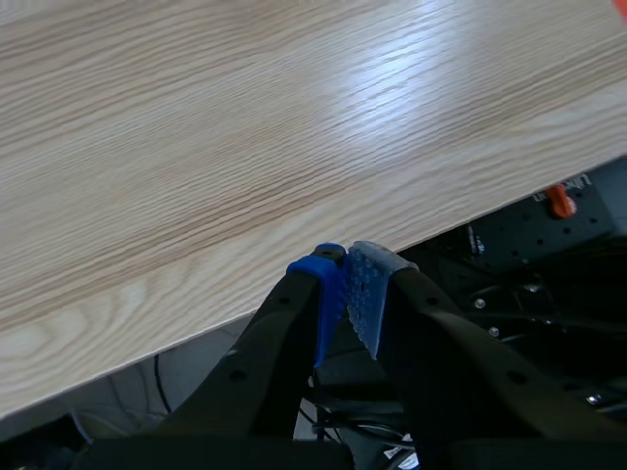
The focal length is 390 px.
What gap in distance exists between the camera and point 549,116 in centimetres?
19.0

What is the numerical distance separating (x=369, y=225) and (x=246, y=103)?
89 mm

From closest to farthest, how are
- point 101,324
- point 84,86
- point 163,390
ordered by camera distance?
point 101,324 < point 84,86 < point 163,390

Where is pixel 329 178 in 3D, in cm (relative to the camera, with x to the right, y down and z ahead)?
(0.7, -3.1, 18.9)

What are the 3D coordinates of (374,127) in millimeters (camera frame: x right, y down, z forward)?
(29, -57, 192)

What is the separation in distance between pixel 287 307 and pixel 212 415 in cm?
3.3

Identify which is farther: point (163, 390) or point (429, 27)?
point (163, 390)

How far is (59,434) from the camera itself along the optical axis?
2.547 ft

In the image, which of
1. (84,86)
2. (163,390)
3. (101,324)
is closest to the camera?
(101,324)

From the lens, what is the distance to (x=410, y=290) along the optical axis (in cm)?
9.5

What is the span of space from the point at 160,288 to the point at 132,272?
0.052ft

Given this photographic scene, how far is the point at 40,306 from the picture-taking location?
184mm

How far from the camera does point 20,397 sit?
17.7cm

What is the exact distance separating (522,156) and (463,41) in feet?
0.221

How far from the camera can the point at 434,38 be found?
0.651 ft

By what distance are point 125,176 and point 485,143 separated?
7.08 inches

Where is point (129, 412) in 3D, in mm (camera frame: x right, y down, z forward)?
(-421, 384, 863)

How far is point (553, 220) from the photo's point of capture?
0.397 metres

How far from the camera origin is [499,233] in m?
0.397

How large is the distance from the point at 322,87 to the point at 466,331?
157 millimetres

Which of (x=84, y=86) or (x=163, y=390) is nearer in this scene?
(x=84, y=86)

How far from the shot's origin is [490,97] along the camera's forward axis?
192 mm

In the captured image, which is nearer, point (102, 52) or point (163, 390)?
point (102, 52)
